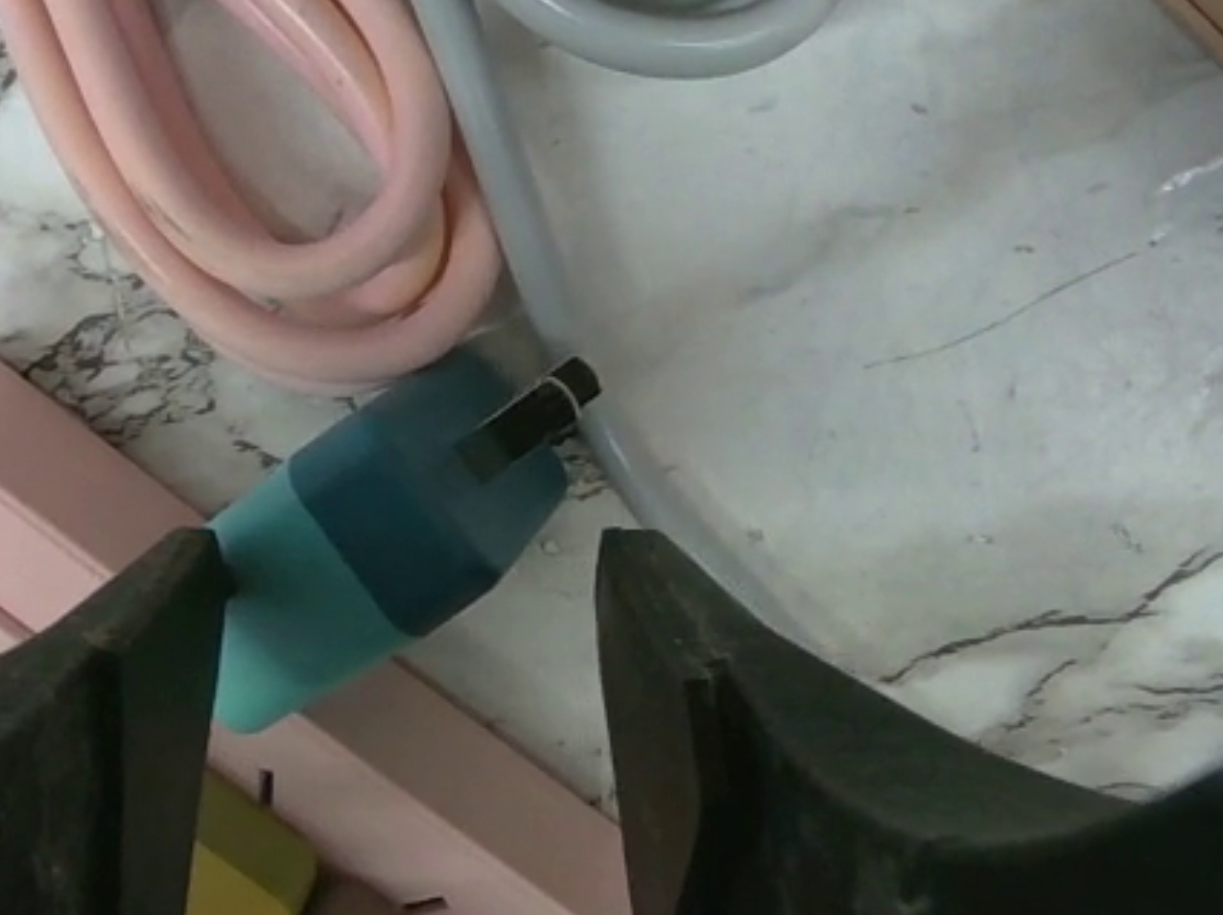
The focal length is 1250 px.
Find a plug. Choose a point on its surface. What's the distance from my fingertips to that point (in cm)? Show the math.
Where the fingertips would meet: at (415, 554), depth ≈ 14.9 cm
Plug: at (389, 522), depth ≈ 14.0 cm
Ahead = object depth − fingertip depth = 14.0 − 14.9 = -0.9 cm
Right of the fingertips ≈ -0.2 cm
Down from the fingertips ≈ -0.5 cm
Total distance = √(ahead² + right² + down²) = √((-0.9)² + (-0.2)² + (-0.5)²) = 1.0 cm
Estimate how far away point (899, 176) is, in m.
0.159
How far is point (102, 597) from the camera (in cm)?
11.8
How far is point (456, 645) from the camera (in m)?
0.196
